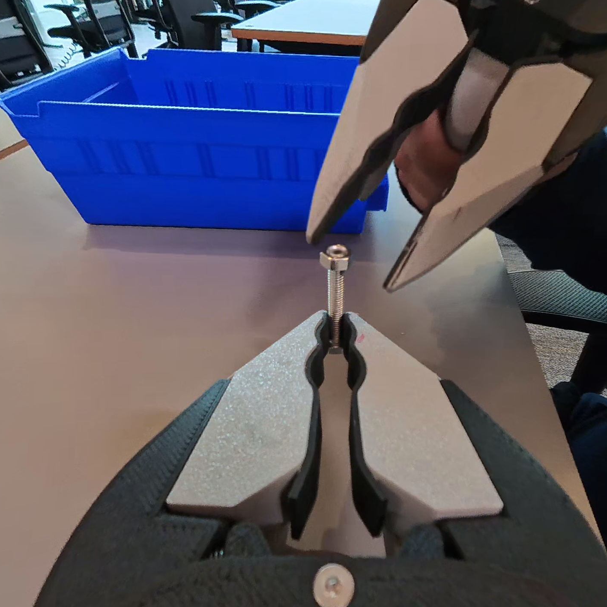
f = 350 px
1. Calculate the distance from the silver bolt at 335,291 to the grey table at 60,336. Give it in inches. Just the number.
8.7
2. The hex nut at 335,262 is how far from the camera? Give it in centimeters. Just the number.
11.6
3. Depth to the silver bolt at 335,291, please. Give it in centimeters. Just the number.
12.4
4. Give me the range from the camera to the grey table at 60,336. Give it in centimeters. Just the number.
25.5
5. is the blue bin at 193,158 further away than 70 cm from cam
no
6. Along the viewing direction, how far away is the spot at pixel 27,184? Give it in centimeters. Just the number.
43.5
